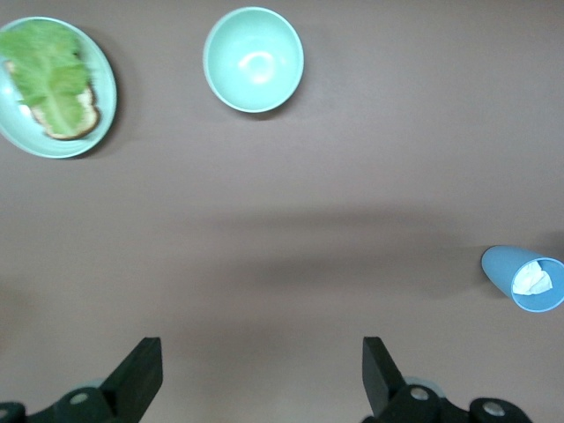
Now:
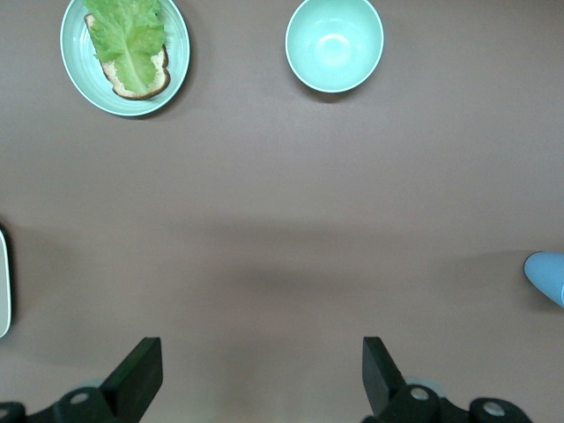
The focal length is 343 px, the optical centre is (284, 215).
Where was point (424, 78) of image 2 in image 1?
[355, 84]
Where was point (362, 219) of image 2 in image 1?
[313, 232]
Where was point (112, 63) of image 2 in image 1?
[38, 107]
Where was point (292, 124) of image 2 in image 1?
[229, 146]
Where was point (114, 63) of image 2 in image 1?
[40, 106]
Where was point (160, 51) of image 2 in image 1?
[86, 89]
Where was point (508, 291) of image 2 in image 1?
[470, 286]
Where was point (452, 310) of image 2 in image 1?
[416, 312]
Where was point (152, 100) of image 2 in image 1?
[86, 138]
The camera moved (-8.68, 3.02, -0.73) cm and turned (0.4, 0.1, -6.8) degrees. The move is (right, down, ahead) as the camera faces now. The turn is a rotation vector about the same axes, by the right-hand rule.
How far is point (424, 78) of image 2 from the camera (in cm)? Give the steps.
In image 1: (355, 84)
Lens distortion: small
Without the rotation = (355, 84) rotated by (-0.4, -0.1, 6.8) degrees = (369, 96)
Parallax in x = 369 - 424 = -55 px
Pixels from centre = 369 - 284 = 85 px
Depth = (focal length * move right - pixels from centre * move ahead) / parallax = (343 * (-8.68) - 85 * (-0.73)) / (-55) = (-2977.24 - (-62.05)) / (-55) = -2915.19 / (-55) = 53.0 cm
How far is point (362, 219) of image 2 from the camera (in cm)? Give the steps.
In image 1: (313, 232)
Lens distortion: small
Without the rotation = (313, 232) rotated by (-0.4, -0.1, 6.8) degrees = (310, 238)
Parallax in x = 310 - 362 = -52 px
Pixels from centre = 310 - 284 = 26 px
Depth = (focal length * move right - pixels from centre * move ahead) / parallax = (343 * (-8.68) - 26 * (-0.73)) / (-52) = (-2977.24 - (-18.98)) / (-52) = -2958.26 / (-52) = 56.9 cm
